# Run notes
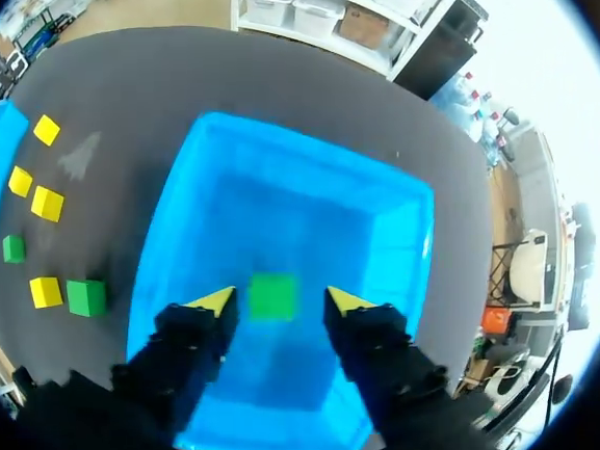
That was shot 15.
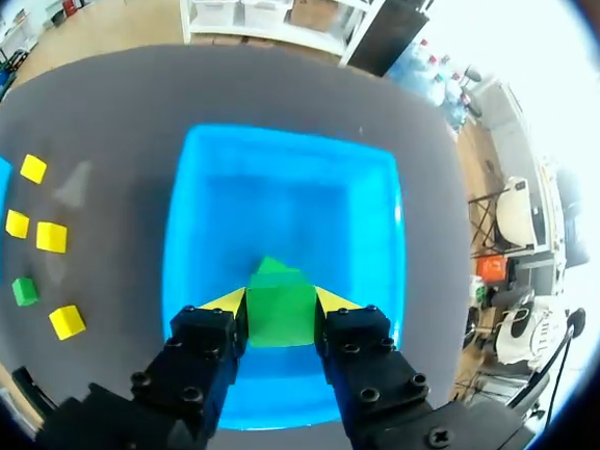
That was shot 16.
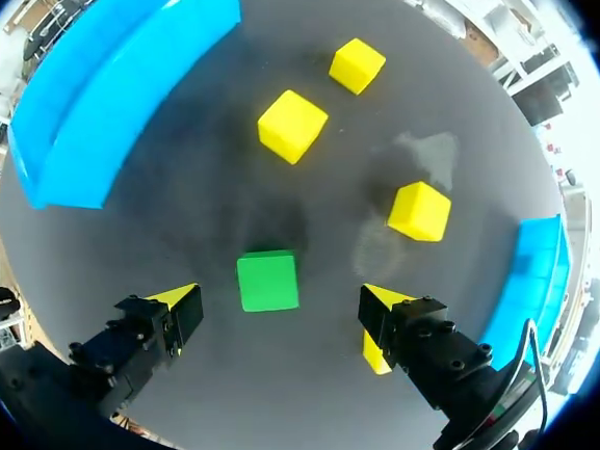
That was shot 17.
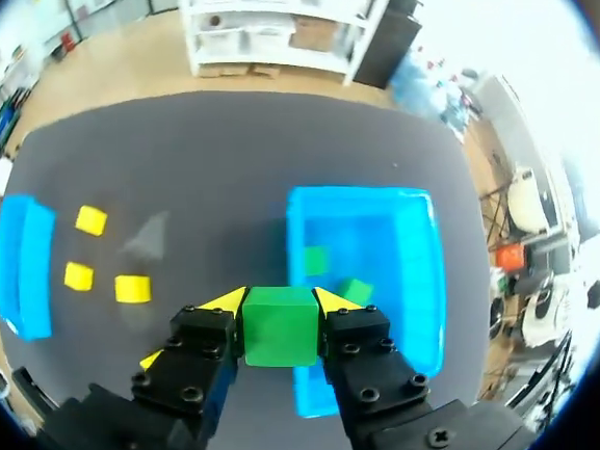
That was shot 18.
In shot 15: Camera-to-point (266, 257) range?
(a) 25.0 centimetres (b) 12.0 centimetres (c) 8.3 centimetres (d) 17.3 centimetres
(d) 17.3 centimetres
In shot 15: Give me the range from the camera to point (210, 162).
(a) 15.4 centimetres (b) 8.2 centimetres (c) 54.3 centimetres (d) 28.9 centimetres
(a) 15.4 centimetres
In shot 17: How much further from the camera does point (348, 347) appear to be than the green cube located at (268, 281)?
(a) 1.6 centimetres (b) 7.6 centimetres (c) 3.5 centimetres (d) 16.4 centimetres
(c) 3.5 centimetres
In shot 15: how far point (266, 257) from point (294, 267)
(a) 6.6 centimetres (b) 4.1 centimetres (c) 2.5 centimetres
(c) 2.5 centimetres
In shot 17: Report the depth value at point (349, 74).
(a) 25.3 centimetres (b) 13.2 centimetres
(b) 13.2 centimetres
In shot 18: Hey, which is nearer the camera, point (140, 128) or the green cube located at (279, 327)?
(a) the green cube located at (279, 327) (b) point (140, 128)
(a) the green cube located at (279, 327)
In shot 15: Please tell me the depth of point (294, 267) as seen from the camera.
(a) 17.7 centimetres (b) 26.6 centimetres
(a) 17.7 centimetres
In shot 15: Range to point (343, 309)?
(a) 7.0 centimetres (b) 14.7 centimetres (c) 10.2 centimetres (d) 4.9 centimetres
(c) 10.2 centimetres
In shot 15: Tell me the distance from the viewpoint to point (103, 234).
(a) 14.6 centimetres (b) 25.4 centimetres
(a) 14.6 centimetres
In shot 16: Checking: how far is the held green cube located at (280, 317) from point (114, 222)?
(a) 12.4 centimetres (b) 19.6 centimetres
(b) 19.6 centimetres
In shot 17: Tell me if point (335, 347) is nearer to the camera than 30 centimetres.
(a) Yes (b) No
(a) Yes
